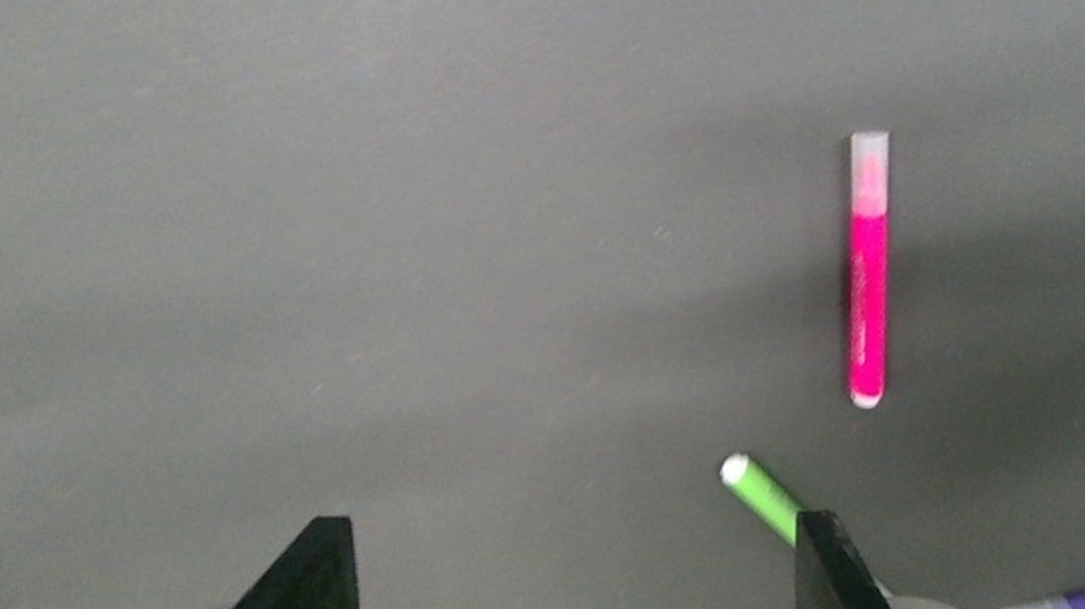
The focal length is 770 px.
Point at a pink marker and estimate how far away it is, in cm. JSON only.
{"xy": [869, 147], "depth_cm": 33.4}
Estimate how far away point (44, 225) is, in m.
0.357
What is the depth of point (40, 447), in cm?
39.8
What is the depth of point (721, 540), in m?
0.413
